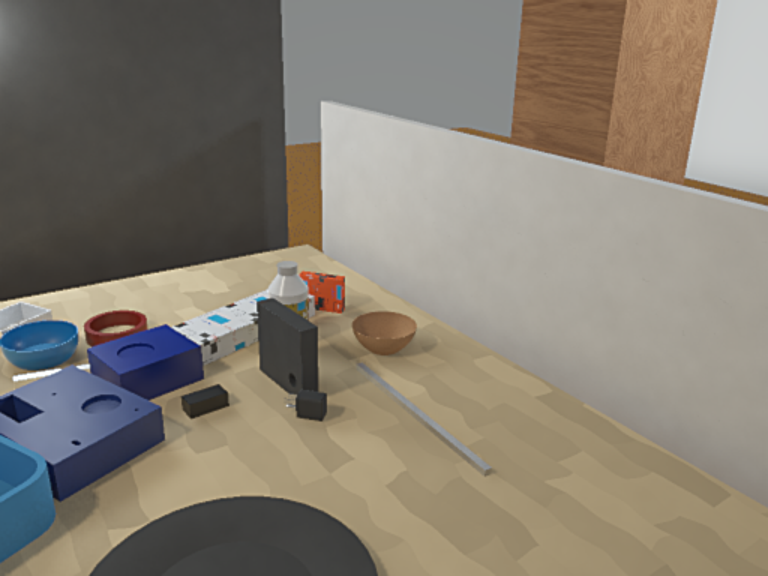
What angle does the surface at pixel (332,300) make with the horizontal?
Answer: 90°
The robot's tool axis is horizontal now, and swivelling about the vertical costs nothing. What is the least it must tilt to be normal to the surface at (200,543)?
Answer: 75°
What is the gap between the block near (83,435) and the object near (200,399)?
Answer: 47 mm
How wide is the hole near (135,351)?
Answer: 47 mm
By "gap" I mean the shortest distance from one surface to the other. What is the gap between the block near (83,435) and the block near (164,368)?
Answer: 13 mm
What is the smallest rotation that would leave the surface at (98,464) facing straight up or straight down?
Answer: 90°
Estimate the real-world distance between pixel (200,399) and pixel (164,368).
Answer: 78 mm
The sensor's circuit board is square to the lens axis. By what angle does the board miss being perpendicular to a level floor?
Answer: 22°
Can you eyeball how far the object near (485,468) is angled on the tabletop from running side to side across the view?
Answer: 58°
